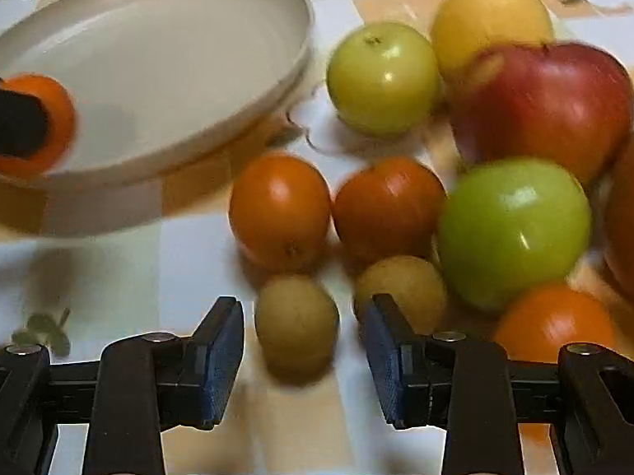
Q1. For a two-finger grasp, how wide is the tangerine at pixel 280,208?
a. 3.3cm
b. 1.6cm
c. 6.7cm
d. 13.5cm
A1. a

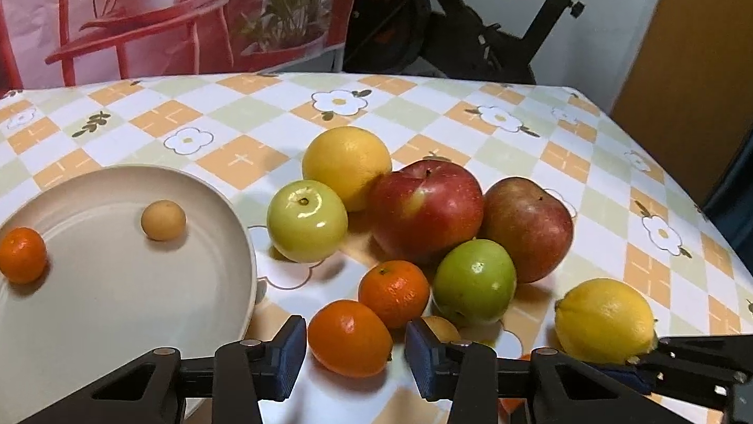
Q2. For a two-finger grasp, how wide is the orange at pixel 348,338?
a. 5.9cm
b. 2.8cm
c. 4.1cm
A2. c

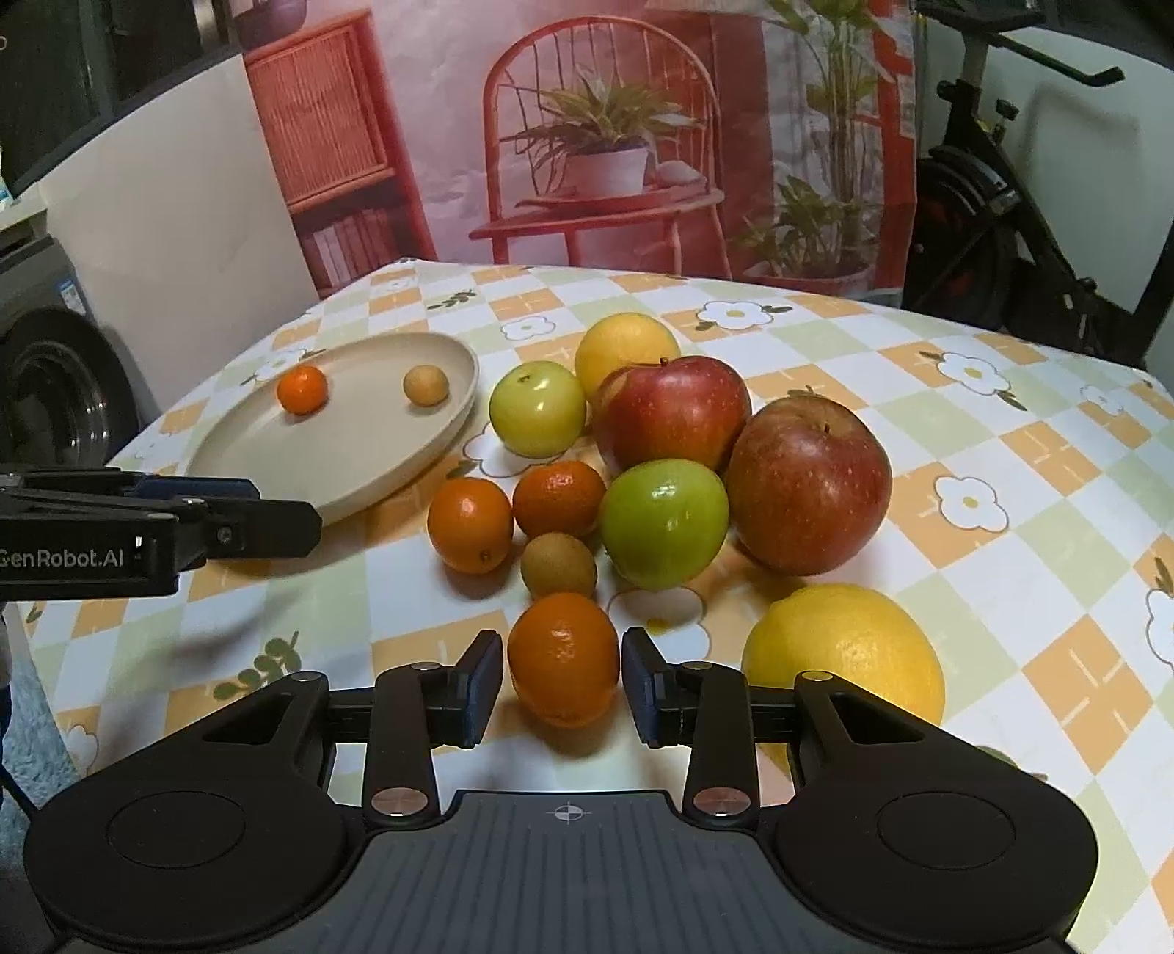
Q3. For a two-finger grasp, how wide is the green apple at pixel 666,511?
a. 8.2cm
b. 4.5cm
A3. b

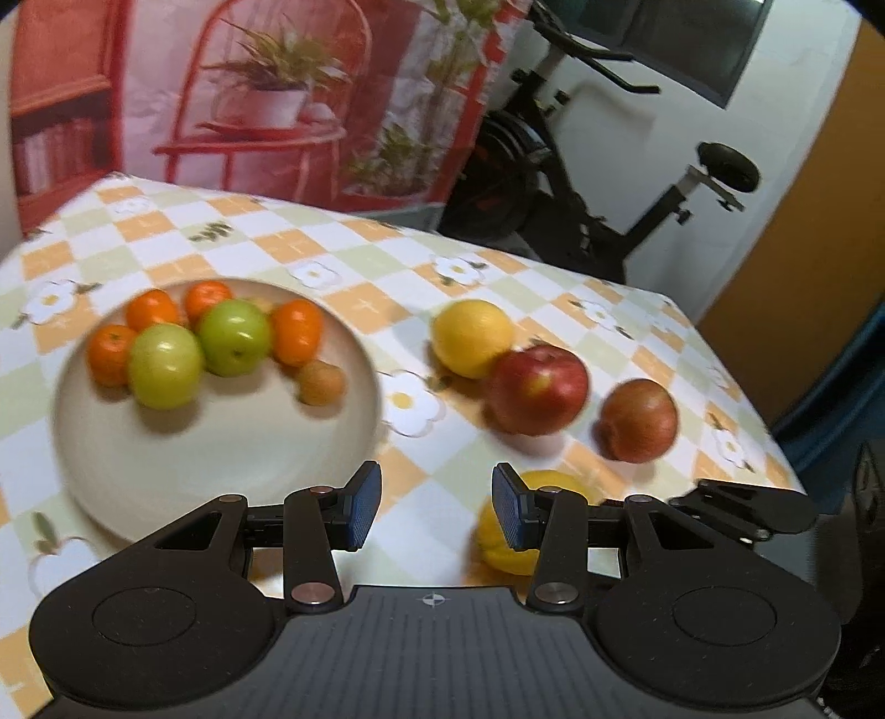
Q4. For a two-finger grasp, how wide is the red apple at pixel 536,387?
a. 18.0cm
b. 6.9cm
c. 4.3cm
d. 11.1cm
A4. b

